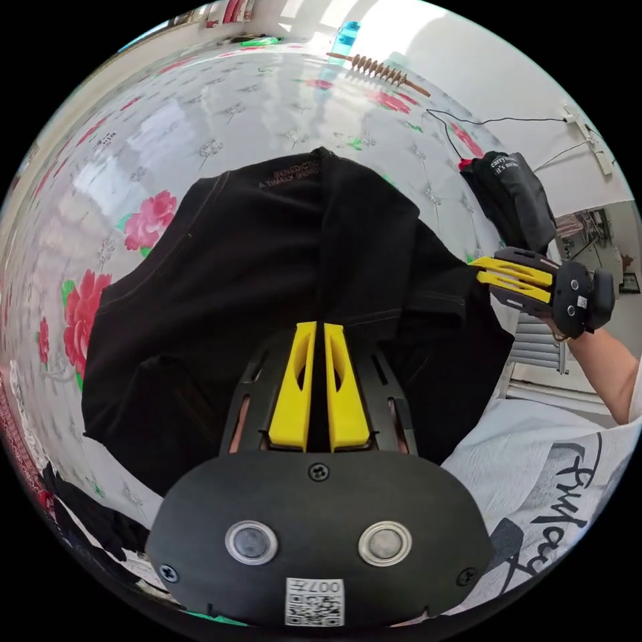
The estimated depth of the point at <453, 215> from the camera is 25 cm.
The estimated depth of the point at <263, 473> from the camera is 4 cm.
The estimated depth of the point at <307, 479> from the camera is 4 cm.
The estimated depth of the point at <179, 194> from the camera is 15 cm.
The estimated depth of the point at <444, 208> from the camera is 24 cm.
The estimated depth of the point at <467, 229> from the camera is 26 cm.
